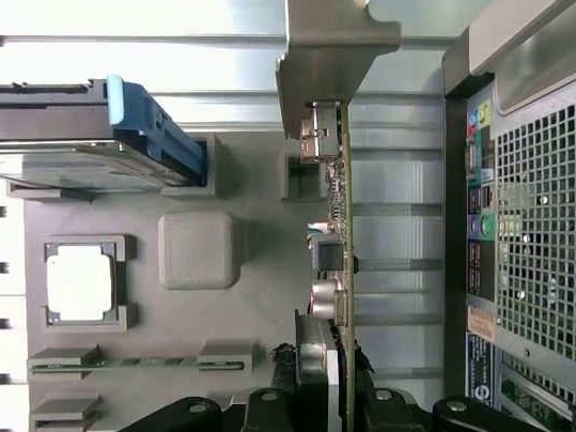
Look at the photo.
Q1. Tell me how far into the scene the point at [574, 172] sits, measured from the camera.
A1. It's 7.0 in away.

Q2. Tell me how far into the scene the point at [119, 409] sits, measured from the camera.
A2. It's 11.3 in away.

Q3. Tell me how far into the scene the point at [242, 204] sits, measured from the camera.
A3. It's 11.6 in away.

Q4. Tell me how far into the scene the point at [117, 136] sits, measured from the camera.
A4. It's 5.8 in away.

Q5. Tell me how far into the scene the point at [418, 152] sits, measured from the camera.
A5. It's 11.9 in away.

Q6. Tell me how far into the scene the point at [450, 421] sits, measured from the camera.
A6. It's 3.7 in away.

